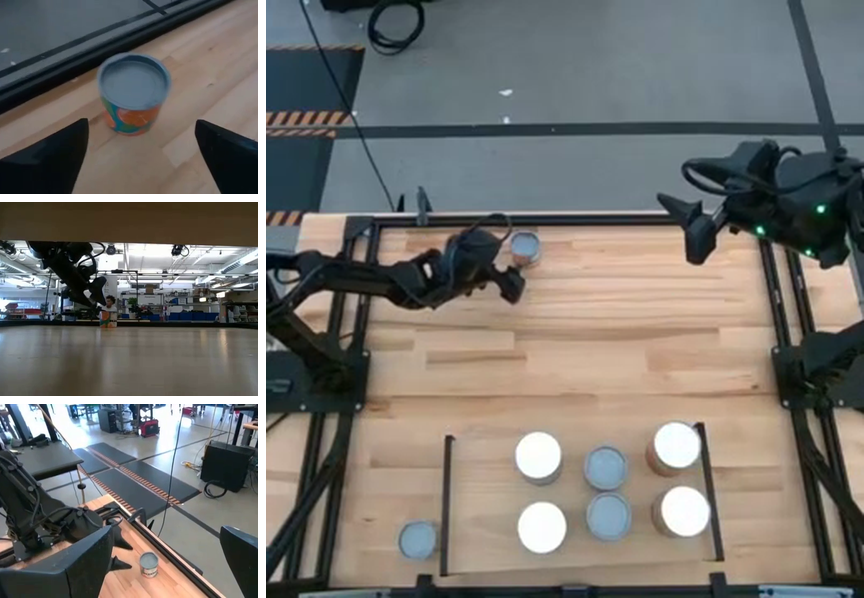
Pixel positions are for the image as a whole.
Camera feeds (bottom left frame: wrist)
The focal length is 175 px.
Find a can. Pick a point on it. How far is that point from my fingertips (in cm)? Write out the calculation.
Where the fingertips would meet: pixel (169, 532), depth ≈ 10.9 cm
Can: pixel (149, 565), depth ≈ 56.2 cm
Forward = object depth − fingertip depth = 56.2 − 10.9 = 45.3 cm
Right of the fingertips ≈ -2.1 cm
Down from the fingertips ≈ 18.2 cm
Straight-line distance = √(forward² + right² + down²) = √(45.3² + (-2.1)² + 18.2²) = 48.9 cm
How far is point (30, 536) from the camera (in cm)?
62.3
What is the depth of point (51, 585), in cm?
5.2
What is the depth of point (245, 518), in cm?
208.2
